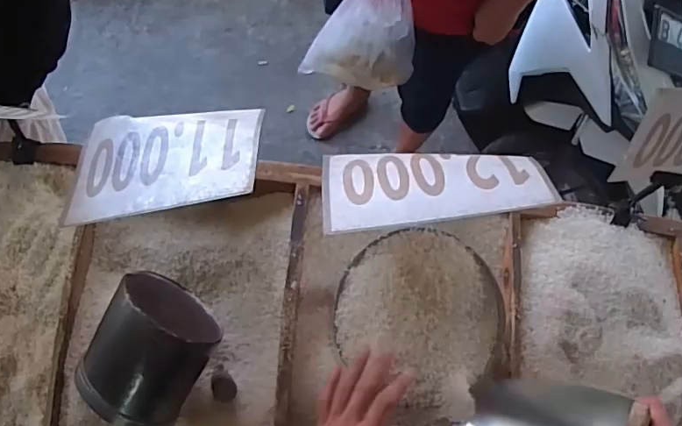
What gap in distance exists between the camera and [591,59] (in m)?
0.993

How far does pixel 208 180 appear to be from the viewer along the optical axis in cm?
51.1

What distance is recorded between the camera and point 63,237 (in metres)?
0.658

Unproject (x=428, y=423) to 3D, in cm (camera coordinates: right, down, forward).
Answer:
(8.8, 21.8, 52.4)

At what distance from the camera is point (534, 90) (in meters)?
1.199

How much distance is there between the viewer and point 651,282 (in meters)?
0.672

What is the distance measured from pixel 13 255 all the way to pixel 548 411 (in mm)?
684

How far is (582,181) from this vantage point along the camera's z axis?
1.304 meters

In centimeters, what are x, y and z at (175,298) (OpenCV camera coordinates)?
(-20.2, 9.9, 62.9)

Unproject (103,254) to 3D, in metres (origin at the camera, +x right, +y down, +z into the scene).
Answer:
(-0.332, 0.050, 0.697)

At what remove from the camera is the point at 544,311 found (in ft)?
2.178

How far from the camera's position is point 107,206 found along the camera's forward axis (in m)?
0.515

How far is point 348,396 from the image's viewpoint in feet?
1.570
